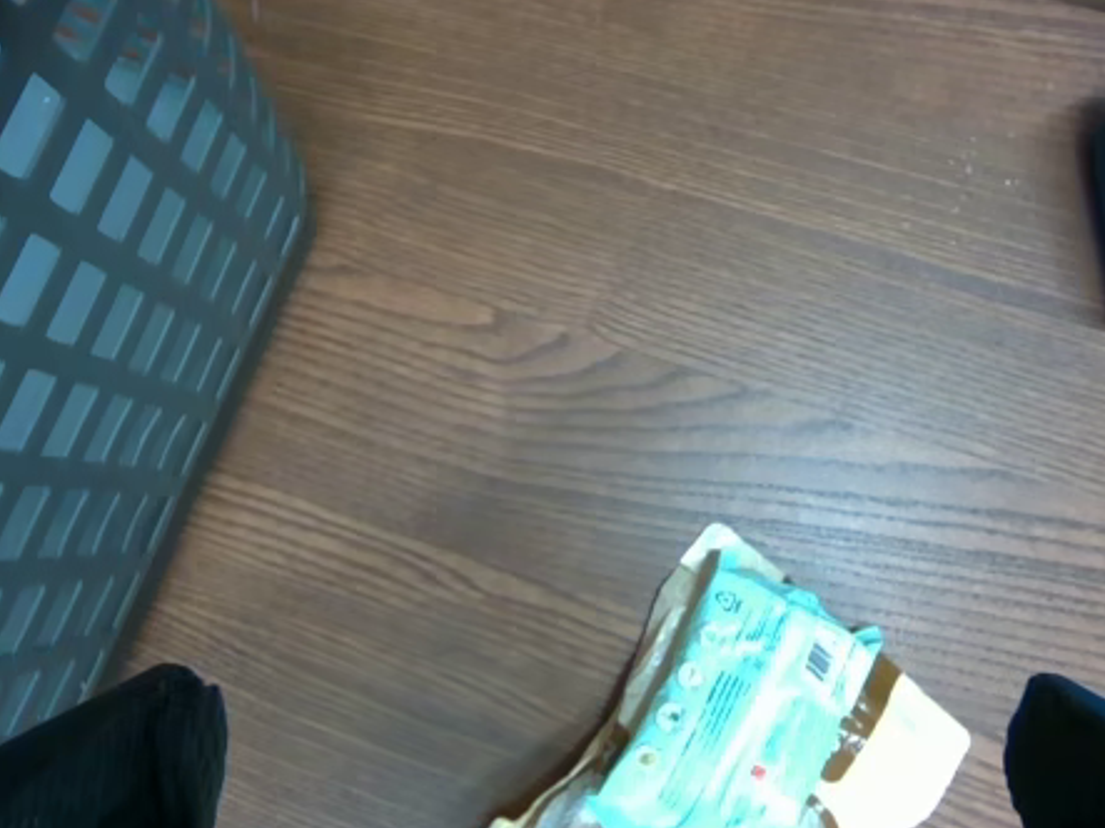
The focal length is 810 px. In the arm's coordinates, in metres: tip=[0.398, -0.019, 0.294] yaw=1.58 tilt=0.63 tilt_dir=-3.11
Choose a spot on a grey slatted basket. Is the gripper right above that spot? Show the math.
Grey slatted basket: at (56, 223)
Spot straight below the gripper: (607, 607)
Error right in the picture: about -0.158 m
Error up in the picture: about 0.114 m
Picture right, in the arm's axes = (cos(yaw), sin(yaw)) = (cos(1.58), sin(1.58)) = (-0.009, 1.000)
Picture up, in the arm's axes = (-sin(yaw), cos(yaw)) = (-1.000, -0.009)
Move = error right * picture right + error up * picture up = -0.158 * (-0.009, 1.000) + 0.114 * (-1.000, -0.009) = (-0.113, -0.159) m
Goal = tip + move = (0.398, -0.019) + (-0.113, -0.159) = (0.285, -0.178) m
Length of the move = sqrt((-0.113)^2 + (-0.159)^2) = 0.195 m
Lined up (within 0.02 m)? 0.195 >= 0.02, so no
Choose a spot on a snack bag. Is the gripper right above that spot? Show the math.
Snack bag: at (776, 751)
Spot straight below the gripper: (607, 607)
Error right in the picture: about 0.071 m
Error up in the picture: about -0.056 m
Picture right, in the arm's axes = (cos(yaw), sin(yaw)) = (cos(1.58), sin(1.58)) = (-0.009, 1.000)
Picture up, in the arm's axes = (-sin(yaw), cos(yaw)) = (-1.000, -0.009)
Move = error right * picture right + error up * picture up = 0.071 * (-0.009, 1.000) + (-0.056) * (-1.000, -0.009) = (0.055, 0.072) m
Goal = tip + move = (0.398, -0.019) + (0.055, 0.072) = (0.453, 0.053) m
Length of the move = sqrt(0.055^2 + 0.072^2) = 0.091 m
Lined up (within 0.02 m)? 0.091 >= 0.02, so no
